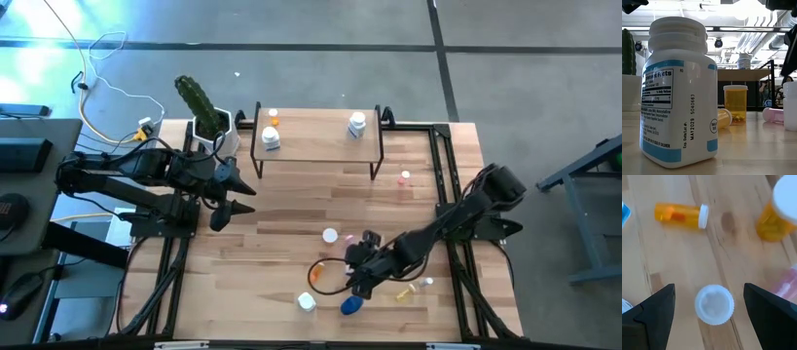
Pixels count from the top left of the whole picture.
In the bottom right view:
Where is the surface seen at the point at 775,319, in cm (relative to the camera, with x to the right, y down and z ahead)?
(3.0, 2.6, 7.4)

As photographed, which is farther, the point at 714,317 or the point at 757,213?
the point at 757,213

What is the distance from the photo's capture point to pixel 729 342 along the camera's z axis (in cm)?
17.0

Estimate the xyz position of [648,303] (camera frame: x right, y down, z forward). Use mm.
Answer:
(-29, 19, 72)

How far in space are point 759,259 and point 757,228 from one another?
0.036m

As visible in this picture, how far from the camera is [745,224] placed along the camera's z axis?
19.4 cm

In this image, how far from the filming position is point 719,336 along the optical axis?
0.171m

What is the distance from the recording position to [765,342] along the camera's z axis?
8.3cm

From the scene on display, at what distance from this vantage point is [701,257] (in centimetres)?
18.7

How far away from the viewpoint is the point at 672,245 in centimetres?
19.0

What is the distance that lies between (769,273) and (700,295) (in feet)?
0.312

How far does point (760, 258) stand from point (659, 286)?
0.122 m

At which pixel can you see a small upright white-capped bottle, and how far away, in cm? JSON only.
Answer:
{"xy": [714, 303], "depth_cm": 12.3}

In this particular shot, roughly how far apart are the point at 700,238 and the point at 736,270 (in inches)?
2.29

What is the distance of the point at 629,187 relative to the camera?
0.208 meters

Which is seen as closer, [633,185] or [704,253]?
[704,253]

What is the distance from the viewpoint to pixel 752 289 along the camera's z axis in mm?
95

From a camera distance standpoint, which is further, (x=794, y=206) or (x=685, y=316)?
(x=685, y=316)
